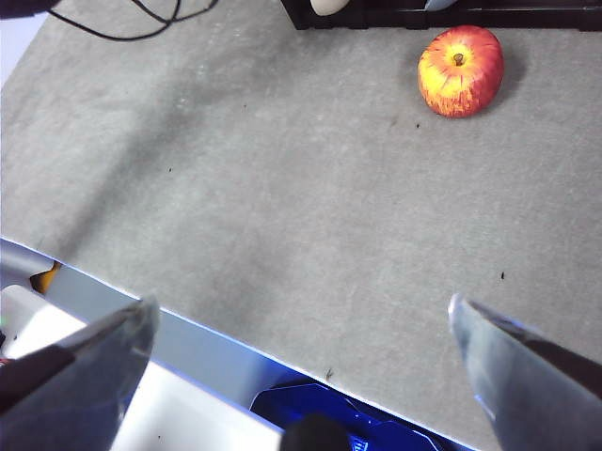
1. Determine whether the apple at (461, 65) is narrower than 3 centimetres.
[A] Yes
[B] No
B
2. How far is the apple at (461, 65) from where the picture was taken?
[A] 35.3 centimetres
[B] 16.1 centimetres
A
